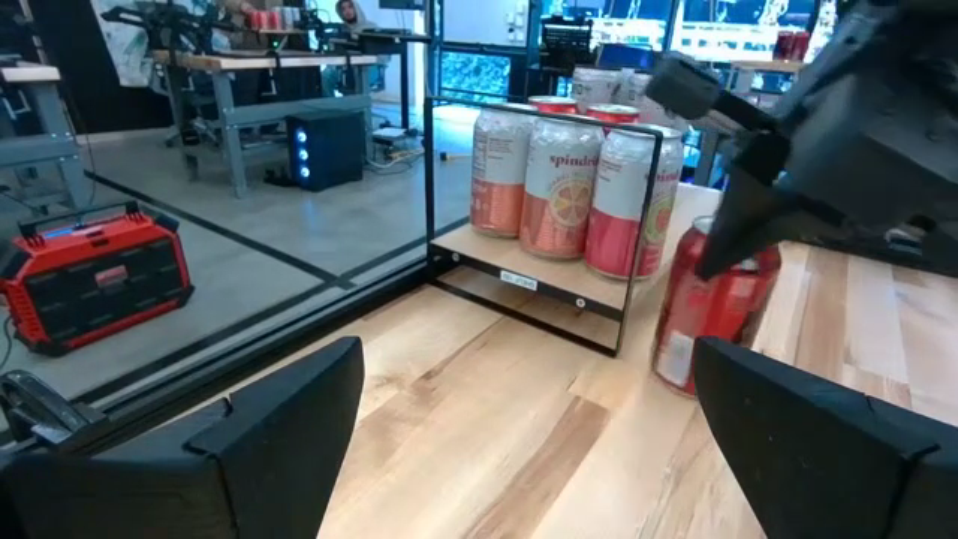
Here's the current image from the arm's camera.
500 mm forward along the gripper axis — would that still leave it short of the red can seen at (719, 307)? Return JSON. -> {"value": false}
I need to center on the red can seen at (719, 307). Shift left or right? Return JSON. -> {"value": "right"}
